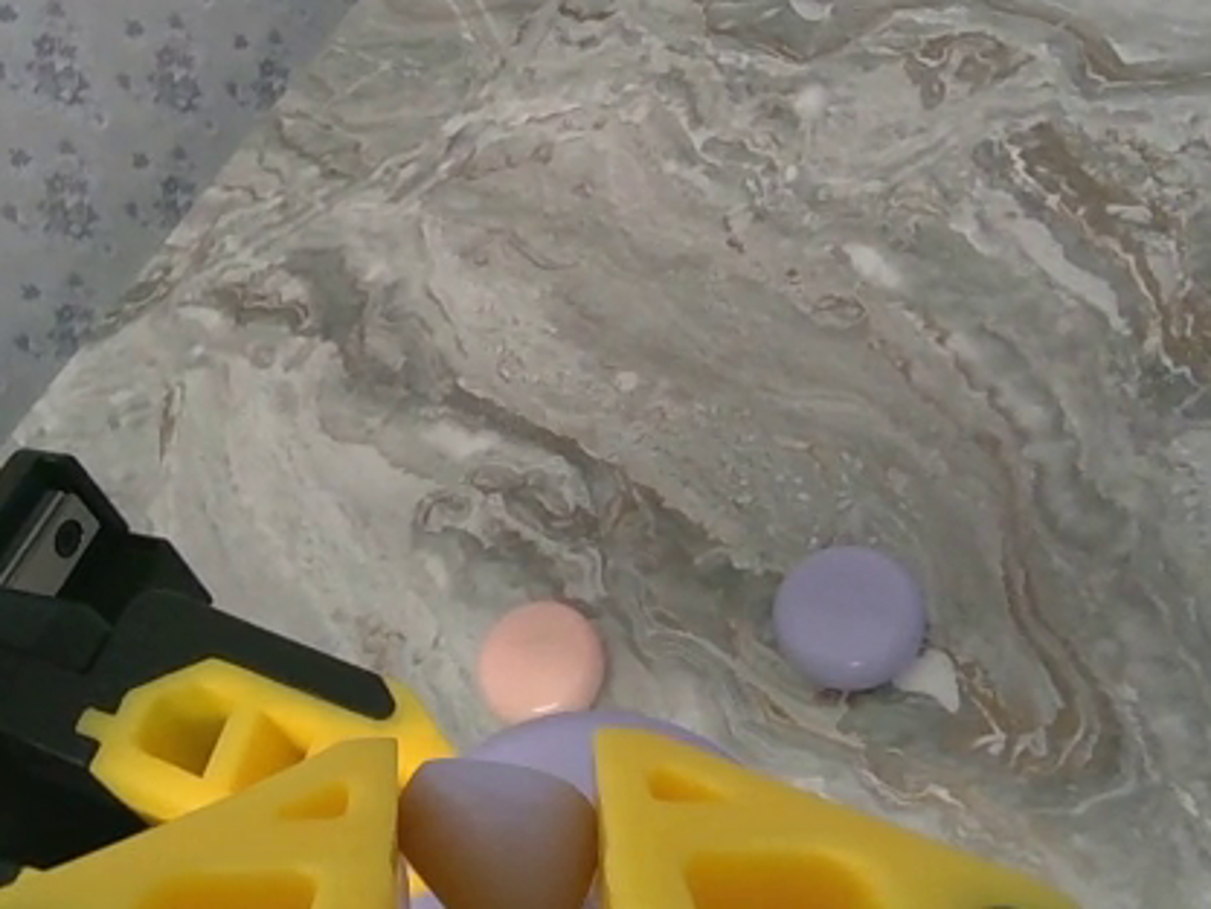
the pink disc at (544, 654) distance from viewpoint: 416 mm
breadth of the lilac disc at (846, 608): 48 mm
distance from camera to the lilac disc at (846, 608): 378 mm
